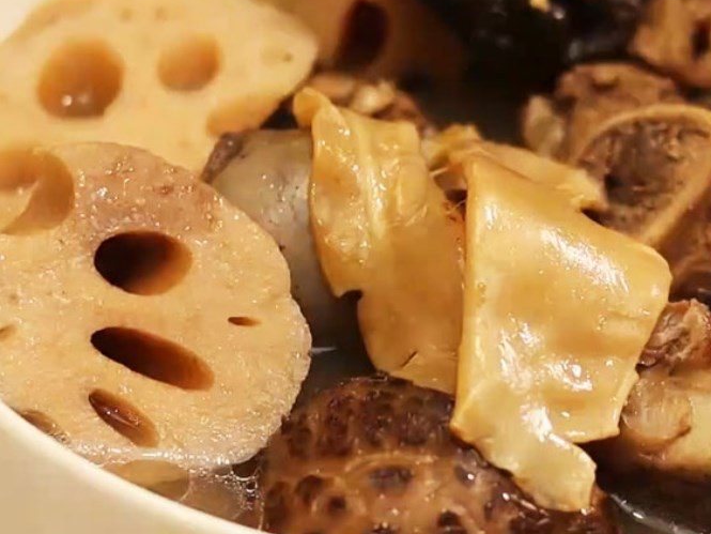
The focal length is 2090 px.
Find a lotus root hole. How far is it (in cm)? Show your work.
Location: (153, 357)
Edges: (92, 334), (213, 380)
Size in pixels = sqrt((213 - 92)^2 + (380 - 334)^2) = 129 px
Actual size ≈ 1.9 cm
Depth = focal length * actual size / size in pixels = 2090 * 1.9 / 129 = 30.8 cm
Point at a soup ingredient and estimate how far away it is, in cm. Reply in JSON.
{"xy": [413, 486], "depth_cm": 27.6}
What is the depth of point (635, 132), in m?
0.35
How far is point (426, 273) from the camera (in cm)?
30.7
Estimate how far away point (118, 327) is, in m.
0.30
